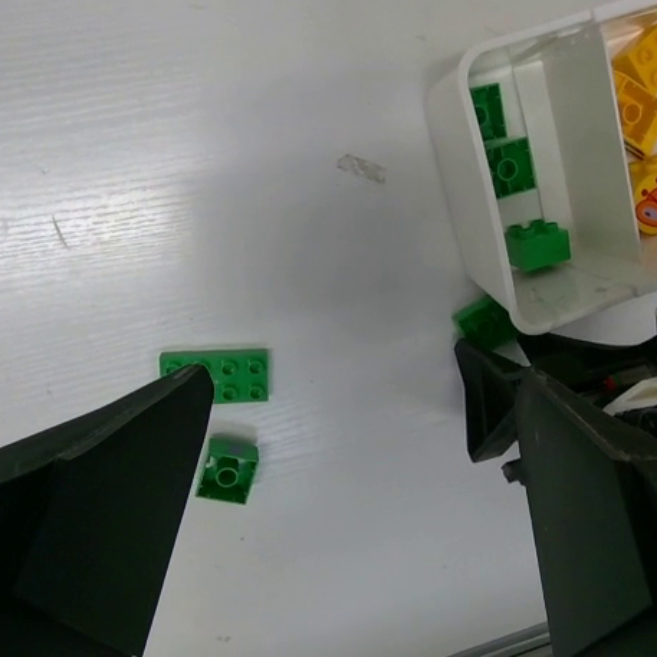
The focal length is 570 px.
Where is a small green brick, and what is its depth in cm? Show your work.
Pixel: (538, 246)
Edges: (533, 222), (543, 267)
Size in pixels = √((543 − 533)² + (267 − 222)²) = 46 px
Real size ≈ 2.9 cm
Distance from the camera = focal length × real size ÷ size in pixels = 570 × 2.9 ÷ 46 = 35.9 cm
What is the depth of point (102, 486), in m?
0.10
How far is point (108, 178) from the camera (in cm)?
30.9
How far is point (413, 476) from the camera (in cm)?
40.2
